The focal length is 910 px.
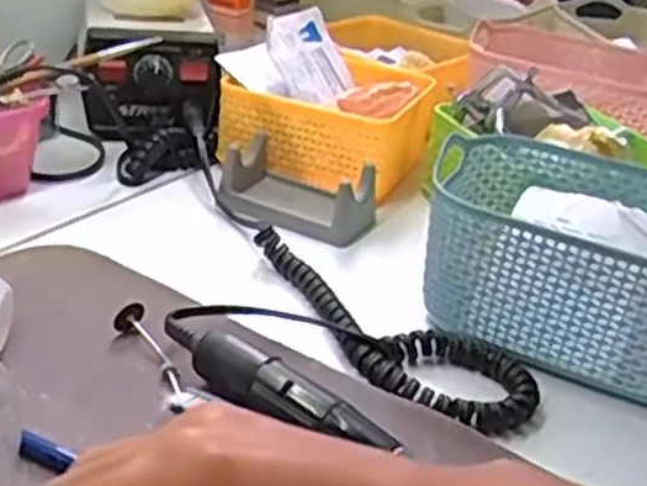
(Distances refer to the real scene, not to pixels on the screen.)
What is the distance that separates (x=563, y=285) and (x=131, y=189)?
0.306 m

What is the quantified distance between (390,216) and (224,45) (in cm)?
35.9

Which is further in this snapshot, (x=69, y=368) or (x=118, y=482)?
(x=69, y=368)

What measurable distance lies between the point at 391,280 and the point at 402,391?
13.2 centimetres

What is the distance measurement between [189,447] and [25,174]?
15.76 inches

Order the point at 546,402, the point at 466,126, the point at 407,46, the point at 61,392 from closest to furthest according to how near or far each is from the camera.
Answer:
the point at 61,392
the point at 546,402
the point at 466,126
the point at 407,46

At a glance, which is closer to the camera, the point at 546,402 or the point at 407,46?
the point at 546,402

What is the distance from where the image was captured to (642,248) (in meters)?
0.509

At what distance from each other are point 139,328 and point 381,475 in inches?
9.06

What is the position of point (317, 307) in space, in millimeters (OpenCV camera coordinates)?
(-4, 36, 504)

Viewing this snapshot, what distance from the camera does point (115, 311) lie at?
18.52 inches

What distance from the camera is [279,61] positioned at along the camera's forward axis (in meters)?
0.655

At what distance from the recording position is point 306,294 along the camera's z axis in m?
0.515

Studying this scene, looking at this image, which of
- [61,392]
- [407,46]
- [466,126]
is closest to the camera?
[61,392]

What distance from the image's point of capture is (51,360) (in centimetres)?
43.7

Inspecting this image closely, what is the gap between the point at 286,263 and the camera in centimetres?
53.3

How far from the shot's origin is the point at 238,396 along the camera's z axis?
0.403 m

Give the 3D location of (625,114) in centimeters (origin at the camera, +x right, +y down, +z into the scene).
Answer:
(22.1, -9.4, 69.5)

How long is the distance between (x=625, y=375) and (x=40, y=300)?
303 millimetres

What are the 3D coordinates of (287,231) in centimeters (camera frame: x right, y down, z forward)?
(-2.4, -0.7, 59.1)

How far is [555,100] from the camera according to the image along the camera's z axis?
62.5 cm

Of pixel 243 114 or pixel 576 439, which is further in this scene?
pixel 243 114

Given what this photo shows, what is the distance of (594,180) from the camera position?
541 mm
